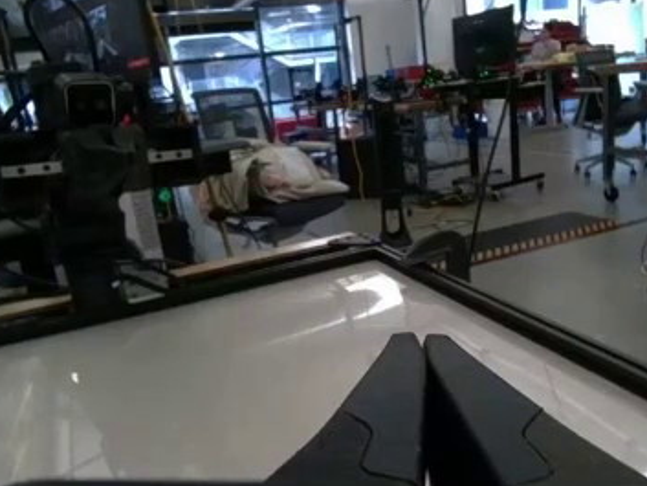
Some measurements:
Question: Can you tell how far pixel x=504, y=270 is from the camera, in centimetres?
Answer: approx. 305 centimetres

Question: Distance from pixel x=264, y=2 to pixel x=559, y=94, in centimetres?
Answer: approx. 268 centimetres

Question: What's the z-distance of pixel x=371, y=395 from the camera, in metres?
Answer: approx. 0.08 metres

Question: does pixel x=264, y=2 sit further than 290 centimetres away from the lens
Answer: yes

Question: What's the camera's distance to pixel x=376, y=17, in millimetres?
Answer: approx. 5483 millimetres

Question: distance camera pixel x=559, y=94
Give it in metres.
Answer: approx. 4.86 metres

